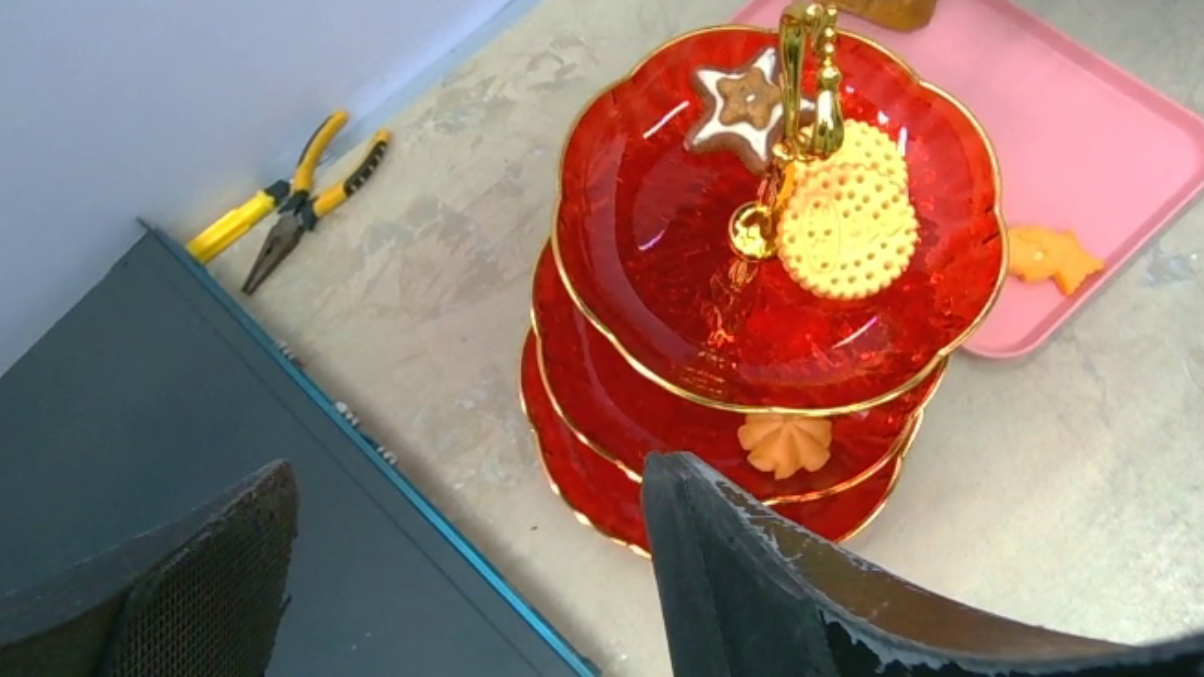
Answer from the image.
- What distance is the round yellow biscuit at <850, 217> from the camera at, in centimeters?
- From the lens, the round yellow biscuit at <850, 217> is about 27.7 cm away.
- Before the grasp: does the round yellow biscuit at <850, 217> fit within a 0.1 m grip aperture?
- Yes.
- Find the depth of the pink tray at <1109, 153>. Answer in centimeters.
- From the lens, the pink tray at <1109, 153> is about 51.0 cm away.
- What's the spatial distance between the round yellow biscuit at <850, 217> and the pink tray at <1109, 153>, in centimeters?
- The Euclidean distance from the round yellow biscuit at <850, 217> to the pink tray at <1109, 153> measures 36.4 cm.
